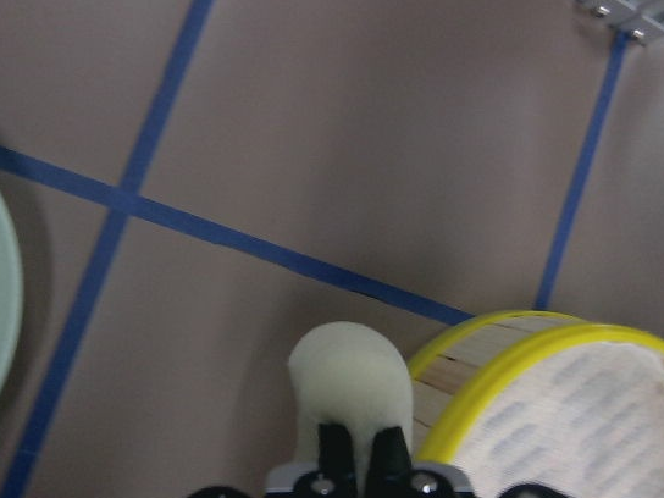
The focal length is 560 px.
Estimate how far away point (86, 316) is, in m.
0.255
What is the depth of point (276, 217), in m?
0.287
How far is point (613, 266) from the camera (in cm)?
35.8
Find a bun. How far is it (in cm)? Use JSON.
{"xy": [349, 374], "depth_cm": 16.3}
